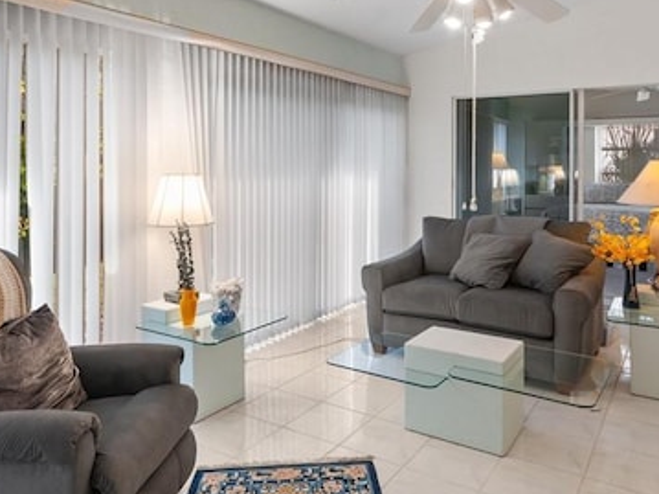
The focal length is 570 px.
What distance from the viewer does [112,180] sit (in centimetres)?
323

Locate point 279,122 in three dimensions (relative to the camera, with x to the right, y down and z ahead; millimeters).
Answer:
(-380, -980, 4344)

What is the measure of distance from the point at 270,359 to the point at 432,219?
1.65 m

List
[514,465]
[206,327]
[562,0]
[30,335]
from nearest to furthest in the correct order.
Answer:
[30,335]
[514,465]
[206,327]
[562,0]

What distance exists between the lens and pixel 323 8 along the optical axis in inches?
168

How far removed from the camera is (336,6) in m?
4.28

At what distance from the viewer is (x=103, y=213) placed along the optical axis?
323 centimetres

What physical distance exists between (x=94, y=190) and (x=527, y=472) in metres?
2.58

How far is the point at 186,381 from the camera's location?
124 inches

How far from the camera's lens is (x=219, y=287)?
3.40 meters

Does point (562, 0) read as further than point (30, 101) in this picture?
Yes

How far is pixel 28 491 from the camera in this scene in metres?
1.74

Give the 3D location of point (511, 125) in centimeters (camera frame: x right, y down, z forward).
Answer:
(185, -124, 558)

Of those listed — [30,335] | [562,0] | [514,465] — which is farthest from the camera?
[562,0]

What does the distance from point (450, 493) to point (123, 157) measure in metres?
2.42

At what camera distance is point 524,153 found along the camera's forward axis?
554 centimetres

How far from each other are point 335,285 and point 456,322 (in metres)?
1.72

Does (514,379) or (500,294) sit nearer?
(514,379)

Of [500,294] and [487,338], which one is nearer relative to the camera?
[487,338]

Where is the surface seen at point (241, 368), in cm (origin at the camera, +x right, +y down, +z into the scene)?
(-50, 69, 338)

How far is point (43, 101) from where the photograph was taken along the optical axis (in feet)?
9.31

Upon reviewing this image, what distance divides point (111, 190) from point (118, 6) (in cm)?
101

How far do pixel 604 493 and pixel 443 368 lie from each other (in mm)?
807
